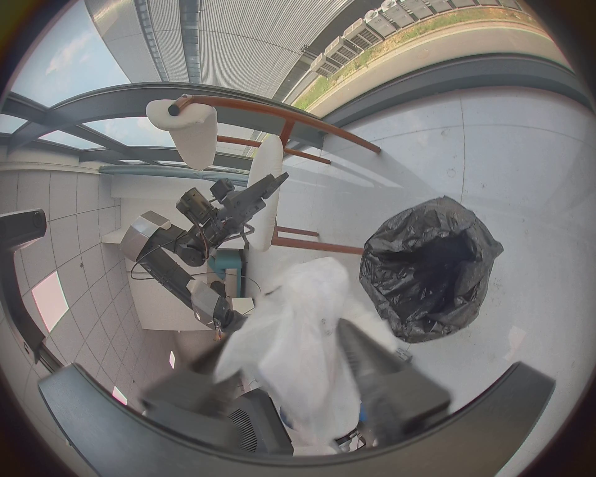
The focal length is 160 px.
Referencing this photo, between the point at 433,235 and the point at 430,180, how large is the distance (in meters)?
0.309

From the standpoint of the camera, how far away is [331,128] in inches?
17.41

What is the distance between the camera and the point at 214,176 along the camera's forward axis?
242.4 cm

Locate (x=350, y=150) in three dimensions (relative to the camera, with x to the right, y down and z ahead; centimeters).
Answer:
(25.7, -42.8, 69.3)

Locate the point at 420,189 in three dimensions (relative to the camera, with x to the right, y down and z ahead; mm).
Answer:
(387, -155, 415)

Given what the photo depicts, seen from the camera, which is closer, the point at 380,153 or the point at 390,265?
the point at 390,265

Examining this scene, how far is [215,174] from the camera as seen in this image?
2.421 meters

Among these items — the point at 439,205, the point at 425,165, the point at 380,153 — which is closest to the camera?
the point at 439,205

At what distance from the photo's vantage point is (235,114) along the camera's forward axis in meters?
0.659

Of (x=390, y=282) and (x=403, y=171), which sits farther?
(x=403, y=171)

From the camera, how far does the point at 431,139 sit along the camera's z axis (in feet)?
1.179

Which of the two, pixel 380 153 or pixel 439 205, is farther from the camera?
pixel 380 153

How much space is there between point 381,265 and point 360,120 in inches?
27.37

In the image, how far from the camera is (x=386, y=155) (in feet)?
1.719

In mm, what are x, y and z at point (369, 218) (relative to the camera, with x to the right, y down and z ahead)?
(288, -82, 608)

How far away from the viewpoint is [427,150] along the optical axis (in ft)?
1.240

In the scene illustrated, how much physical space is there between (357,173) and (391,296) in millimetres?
561

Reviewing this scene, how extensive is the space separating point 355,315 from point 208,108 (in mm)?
877

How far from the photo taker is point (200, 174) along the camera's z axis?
236.0 cm

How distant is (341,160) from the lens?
0.755 meters

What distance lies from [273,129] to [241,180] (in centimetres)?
209.0

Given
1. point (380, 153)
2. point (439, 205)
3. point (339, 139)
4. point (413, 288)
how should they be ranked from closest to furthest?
point (439, 205) → point (413, 288) → point (380, 153) → point (339, 139)

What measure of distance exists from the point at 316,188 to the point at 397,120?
589 mm
